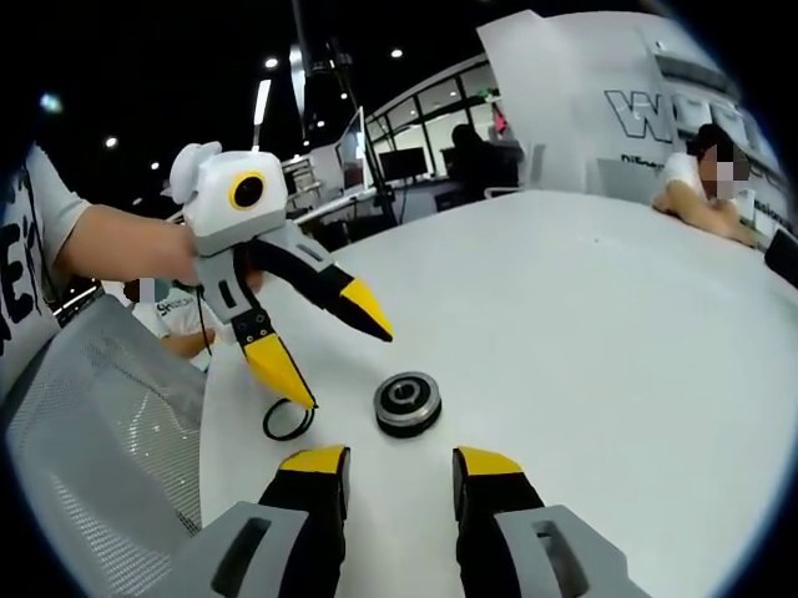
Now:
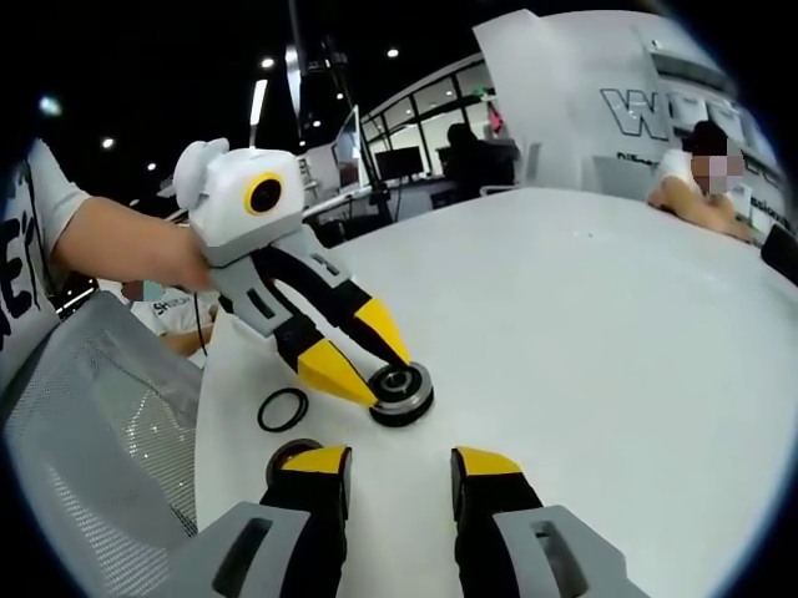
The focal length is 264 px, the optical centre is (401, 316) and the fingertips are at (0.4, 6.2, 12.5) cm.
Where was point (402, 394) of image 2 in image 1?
[410, 406]
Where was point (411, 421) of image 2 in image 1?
[419, 432]
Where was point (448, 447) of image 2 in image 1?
[450, 449]
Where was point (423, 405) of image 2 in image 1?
[431, 417]
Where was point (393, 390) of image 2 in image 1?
[401, 402]
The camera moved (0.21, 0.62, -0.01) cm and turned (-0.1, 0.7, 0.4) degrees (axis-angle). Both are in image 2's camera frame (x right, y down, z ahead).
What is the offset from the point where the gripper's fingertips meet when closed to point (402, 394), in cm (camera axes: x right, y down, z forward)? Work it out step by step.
Match in image 1: (410, 406)
Lens distortion: small
Corrected for the turn = (410, 406) rotated by (0.1, -0.7, -0.4) degrees = (407, 405)
Shift in y = 405 − 394 = 11 px
Pixels from centre = 405 − 316 = 89 px
Depth = (focal length × move down − pixels from centre × move ahead) / shift = (264 × 0.62 − 89 × (-0.01)) / 11 = (163.68 − (-0.89)) / 11 = 164.57 / 11 = 15.0 cm
Right of the camera = (x − centre x) × depth / focal length = (402 − 401) × 15.0 / 264 = 0.1 cm
Down from the camera = (y − centre y) × depth / focal length = (394 − 316) × 15.0 / 264 = 4.4 cm
Offset = (right, down, depth) − fingertips = (0.1, 4.4, 15.0) − (0.4, 6.2, 12.5) = (-0.3, -1.8, 2.5) cm
Between the fingers? no
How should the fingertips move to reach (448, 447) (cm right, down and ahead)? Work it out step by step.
Match in image 1: (450, 449)
Lens distortion: small
Corrected for the turn = (450, 449) rotated by (0.1, -0.7, -0.4) degrees = (448, 448)
Shift in y = 448 − 447 = 1 px, too small to triangulate
Depth by eye ≈ 13.2 cm
Right of the camera ≈ 2.6 cm
Down from the camera ≈ 7.3 cm
Offset = (right, down, depth) − fingertips = (2.6, 7.3, 13.2) − (0.4, 6.2, 12.5) = (2.2, 1.1, 0.7) cm
Between the fingers? maybe
